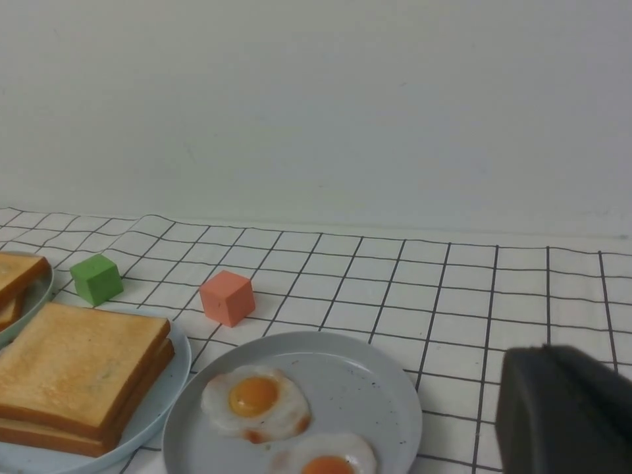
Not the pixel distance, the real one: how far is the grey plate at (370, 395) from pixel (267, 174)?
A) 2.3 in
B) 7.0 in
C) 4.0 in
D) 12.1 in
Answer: D
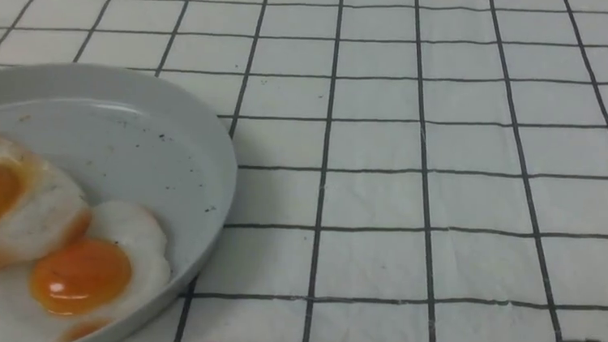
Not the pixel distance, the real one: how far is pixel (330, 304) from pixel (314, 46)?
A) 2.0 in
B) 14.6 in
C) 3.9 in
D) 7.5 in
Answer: D
